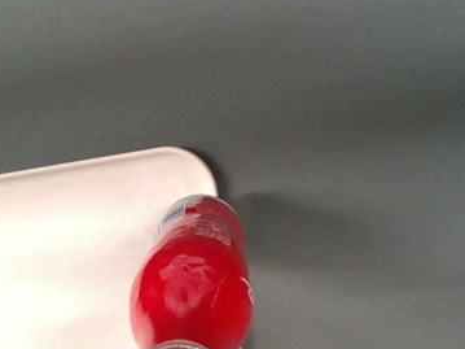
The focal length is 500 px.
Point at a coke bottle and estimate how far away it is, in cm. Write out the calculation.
Pixel: (189, 292)
Edge pixels: (132, 329), (248, 329)
Size in the image = 248 − 132 = 116 px
True size ≈ 4.3 cm
Distance = focal length × true size ÷ size in the image = 500 × 4.3 ÷ 116 = 18.5 cm
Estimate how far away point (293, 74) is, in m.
0.343
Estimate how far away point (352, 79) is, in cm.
33.8
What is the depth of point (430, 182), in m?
0.340
